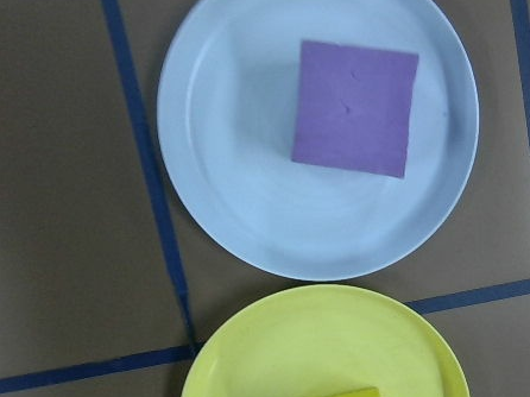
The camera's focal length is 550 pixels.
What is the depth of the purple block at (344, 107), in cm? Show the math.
Real size ≈ 6.1 cm
Edge pixels: (298, 102), (409, 115)
Size in pixels = √((409 - 298)² + (115 - 102)²) = 112 px
Distance from the camera = focal length · real size / size in pixels = 550 · 6.1 / 112 = 30.0 cm
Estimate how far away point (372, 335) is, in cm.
37.3
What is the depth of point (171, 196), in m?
0.36
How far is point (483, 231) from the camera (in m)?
0.37
